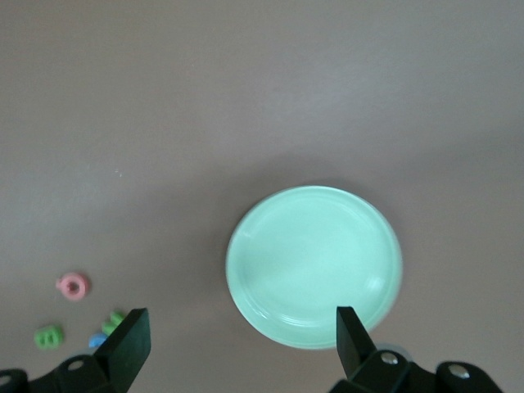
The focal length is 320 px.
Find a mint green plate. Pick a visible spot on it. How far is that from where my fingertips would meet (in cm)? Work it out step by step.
Where the fingertips would meet: at (242, 313), depth ≈ 16.4 cm
Mint green plate: at (313, 250), depth ≈ 38.2 cm
Forward = object depth - fingertip depth = 38.2 - 16.4 = 21.8 cm
Right of the fingertips ≈ 7.1 cm
Down from the fingertips ≈ 0.3 cm
Distance = √(forward² + right² + down²) = √(21.8² + 7.1² + 0.3²) = 22.9 cm
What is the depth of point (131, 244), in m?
0.394
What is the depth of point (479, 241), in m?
0.375
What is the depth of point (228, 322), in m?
0.406
